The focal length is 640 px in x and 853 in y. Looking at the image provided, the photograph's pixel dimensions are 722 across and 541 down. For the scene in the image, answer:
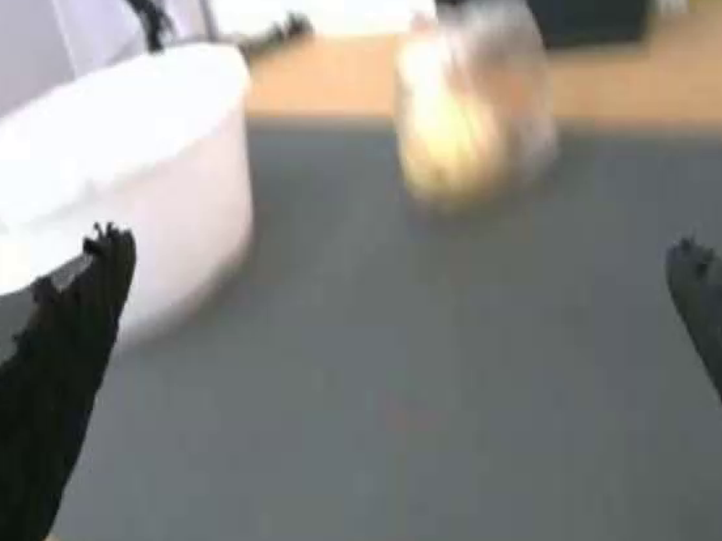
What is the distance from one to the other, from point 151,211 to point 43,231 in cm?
6.1

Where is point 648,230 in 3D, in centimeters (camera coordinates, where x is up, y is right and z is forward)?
(1.8, 17.5, 39.7)

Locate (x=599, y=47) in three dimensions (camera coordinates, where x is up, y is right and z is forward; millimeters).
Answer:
(157, 224, 607)

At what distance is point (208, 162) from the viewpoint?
39.8cm

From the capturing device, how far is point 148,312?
40.9 cm

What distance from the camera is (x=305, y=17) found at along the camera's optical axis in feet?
3.084

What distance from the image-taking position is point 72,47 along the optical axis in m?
1.264

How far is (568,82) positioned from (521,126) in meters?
0.199

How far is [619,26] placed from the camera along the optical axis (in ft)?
1.929

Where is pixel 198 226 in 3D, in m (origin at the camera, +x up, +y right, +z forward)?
(0.020, -0.102, 0.400)

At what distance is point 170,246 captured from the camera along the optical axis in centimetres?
39.3

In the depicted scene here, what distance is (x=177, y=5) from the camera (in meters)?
1.056

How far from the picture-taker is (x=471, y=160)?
43.2cm

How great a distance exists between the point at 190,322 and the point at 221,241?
0.048 meters

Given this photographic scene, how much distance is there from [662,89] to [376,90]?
0.972 feet

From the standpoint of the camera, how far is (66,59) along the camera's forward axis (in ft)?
4.225
